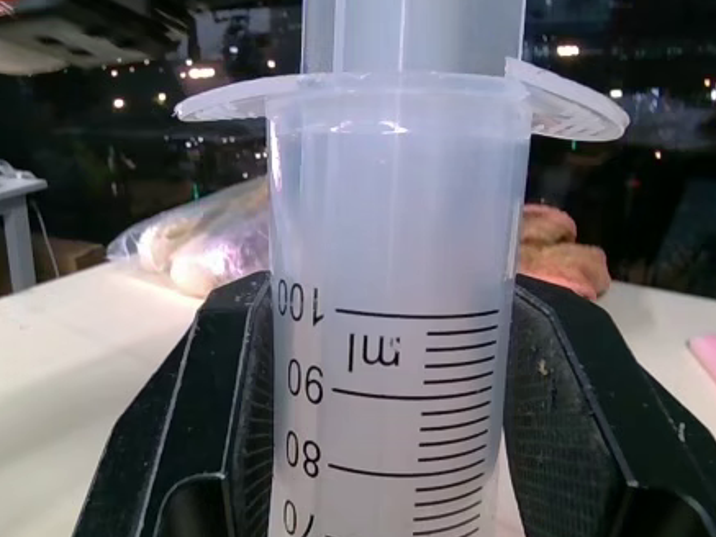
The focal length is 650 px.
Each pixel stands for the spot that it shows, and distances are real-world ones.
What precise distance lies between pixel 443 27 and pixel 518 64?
1.1 cm

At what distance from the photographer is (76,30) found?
0.16 metres

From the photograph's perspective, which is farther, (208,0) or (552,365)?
(208,0)

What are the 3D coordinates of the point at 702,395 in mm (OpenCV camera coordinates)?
(235, 87, 466)

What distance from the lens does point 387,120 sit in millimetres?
78

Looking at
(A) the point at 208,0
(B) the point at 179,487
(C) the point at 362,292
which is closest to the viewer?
(B) the point at 179,487

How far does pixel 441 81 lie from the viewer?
0.254 ft

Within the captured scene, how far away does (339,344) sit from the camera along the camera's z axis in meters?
0.08

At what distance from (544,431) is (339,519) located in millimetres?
29

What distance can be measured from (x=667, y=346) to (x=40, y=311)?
561 mm

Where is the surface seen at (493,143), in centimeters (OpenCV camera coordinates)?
(1.6, -1.5, 8.1)

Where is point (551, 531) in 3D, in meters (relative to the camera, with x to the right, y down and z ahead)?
(0.021, 0.029, 0.075)

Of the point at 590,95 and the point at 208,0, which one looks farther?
the point at 208,0

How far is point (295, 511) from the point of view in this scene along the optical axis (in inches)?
3.47

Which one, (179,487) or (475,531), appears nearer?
(179,487)

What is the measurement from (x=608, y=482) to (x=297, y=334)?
0.04 m

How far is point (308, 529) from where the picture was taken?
8.7 centimetres

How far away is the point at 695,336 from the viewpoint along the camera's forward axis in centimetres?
55.2

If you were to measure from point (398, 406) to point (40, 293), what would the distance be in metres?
0.66

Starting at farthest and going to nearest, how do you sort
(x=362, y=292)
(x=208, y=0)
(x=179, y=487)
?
1. (x=208, y=0)
2. (x=362, y=292)
3. (x=179, y=487)

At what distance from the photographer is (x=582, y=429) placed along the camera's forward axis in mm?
68

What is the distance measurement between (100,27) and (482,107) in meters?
0.12

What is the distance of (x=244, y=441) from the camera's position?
0.07 metres
